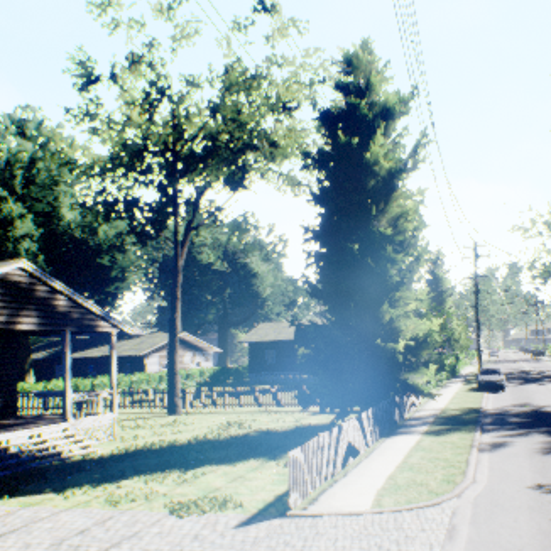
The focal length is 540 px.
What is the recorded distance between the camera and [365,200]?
2312 centimetres

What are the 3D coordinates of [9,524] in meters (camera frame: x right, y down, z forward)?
(-5.46, 5.31, 12.02)

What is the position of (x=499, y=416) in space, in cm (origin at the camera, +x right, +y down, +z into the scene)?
(1031, 652, 2300)

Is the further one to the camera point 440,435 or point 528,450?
point 440,435

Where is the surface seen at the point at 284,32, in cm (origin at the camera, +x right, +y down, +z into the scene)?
(66, -1027, 2469)

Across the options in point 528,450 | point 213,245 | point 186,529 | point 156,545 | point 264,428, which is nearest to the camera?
point 156,545

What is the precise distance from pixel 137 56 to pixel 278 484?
21404 mm

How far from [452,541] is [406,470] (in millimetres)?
5152

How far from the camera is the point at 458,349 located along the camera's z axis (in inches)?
2579

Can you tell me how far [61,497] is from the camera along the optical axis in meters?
14.0

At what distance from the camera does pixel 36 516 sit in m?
12.5

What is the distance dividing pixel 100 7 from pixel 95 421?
17685 mm

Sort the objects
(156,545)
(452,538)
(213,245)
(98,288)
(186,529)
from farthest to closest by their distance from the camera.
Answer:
(213,245) → (98,288) → (186,529) → (156,545) → (452,538)

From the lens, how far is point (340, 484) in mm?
12722

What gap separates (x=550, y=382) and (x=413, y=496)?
112ft

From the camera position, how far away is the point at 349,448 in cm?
1526

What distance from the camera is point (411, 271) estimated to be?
74.3 ft

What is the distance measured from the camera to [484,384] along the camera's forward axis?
34.2 meters

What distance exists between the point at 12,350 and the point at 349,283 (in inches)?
596

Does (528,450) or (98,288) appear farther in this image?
(98,288)

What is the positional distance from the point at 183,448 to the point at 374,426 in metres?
7.01

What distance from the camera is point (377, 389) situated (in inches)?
830

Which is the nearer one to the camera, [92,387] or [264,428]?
[264,428]
